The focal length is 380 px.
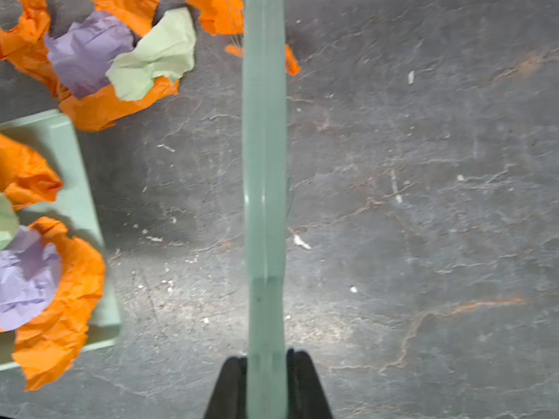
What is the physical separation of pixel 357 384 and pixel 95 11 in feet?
1.191

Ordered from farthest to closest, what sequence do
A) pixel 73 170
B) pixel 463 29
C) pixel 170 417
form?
pixel 170 417 > pixel 463 29 > pixel 73 170

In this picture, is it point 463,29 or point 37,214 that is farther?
point 463,29

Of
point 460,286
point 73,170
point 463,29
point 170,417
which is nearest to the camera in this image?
point 73,170

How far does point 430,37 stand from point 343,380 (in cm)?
26.6

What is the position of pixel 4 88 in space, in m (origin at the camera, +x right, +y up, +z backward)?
(-0.247, 0.102, -0.319)

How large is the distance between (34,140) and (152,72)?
0.328 ft

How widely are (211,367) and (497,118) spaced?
11.73 inches

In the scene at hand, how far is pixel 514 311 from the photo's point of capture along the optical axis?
0.312 m

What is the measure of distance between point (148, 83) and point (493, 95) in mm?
267

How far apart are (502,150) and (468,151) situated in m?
0.024

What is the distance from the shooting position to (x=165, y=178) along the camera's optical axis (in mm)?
319

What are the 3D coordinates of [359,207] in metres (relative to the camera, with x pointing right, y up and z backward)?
(0.063, 0.003, -0.309)

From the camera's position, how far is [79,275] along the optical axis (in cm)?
24.0

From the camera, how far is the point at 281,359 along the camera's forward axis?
0.272ft

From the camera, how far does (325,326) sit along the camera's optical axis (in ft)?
1.069

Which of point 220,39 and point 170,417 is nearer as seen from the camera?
point 220,39

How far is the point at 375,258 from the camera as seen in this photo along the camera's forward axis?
31.4 cm

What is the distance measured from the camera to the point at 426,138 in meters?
0.296

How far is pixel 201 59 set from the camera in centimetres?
30.2

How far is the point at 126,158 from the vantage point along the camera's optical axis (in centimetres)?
32.0

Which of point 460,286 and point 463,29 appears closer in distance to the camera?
point 463,29

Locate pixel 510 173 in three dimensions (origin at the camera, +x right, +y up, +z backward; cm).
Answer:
(17.5, 2.8, -29.5)
